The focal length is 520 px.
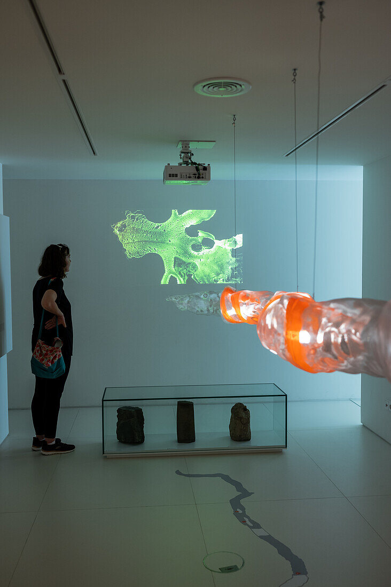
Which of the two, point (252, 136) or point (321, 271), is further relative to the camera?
point (321, 271)

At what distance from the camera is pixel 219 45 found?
228 cm

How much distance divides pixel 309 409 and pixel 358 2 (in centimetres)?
490

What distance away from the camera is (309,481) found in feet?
13.0

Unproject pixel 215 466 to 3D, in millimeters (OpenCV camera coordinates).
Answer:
(164, 1412, 4270)

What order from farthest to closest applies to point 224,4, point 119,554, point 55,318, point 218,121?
point 55,318
point 218,121
point 119,554
point 224,4

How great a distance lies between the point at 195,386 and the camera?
191 inches

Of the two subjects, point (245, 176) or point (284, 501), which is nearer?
point (284, 501)

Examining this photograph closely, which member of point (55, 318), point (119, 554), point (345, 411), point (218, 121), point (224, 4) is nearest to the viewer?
point (224, 4)

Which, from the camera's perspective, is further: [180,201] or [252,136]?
[180,201]

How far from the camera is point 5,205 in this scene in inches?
237

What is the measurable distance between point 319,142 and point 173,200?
2.34 m

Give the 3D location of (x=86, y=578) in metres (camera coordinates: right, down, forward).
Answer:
(-0.57, 1.49, 2.73)

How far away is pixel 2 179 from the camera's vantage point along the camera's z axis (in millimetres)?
5477

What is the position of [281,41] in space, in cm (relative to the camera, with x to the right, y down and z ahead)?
(37, -109, 225)

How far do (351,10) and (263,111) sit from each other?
1379 millimetres

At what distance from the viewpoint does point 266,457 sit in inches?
176

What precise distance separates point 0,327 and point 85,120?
6.72ft

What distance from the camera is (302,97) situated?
3043mm

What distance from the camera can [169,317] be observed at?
630 cm

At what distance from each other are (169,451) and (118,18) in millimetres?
3455

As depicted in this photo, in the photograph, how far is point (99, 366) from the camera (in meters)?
6.23

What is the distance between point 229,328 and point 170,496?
2.92m
